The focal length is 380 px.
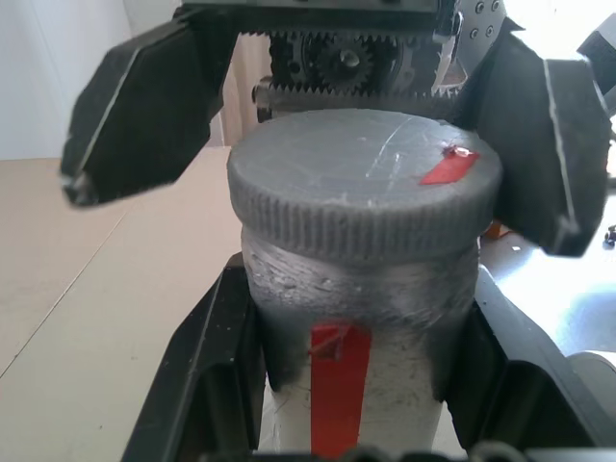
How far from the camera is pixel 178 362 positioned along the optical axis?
61 millimetres

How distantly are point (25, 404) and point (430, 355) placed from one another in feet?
0.984

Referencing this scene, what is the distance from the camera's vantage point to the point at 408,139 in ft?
0.222

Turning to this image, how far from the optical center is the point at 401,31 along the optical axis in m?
0.083

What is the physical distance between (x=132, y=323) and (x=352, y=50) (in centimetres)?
29.9

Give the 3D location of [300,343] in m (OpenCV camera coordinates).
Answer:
(-0.001, 0.019, 0.065)

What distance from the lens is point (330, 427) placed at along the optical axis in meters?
0.073

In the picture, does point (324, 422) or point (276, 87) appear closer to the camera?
point (324, 422)

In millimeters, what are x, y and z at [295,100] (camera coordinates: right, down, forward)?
(-3, -35, 101)

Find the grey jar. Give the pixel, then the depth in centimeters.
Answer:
(385, 290), 5.7 centimeters

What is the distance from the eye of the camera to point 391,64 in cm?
9.1

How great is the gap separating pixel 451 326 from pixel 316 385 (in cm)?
2.6

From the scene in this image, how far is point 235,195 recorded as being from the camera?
0.060 meters

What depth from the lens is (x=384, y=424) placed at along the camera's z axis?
0.073 meters

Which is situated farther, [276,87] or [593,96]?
[276,87]

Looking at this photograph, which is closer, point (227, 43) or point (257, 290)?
point (257, 290)

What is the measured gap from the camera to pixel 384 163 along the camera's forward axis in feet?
0.199

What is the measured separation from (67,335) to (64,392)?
6.0 cm
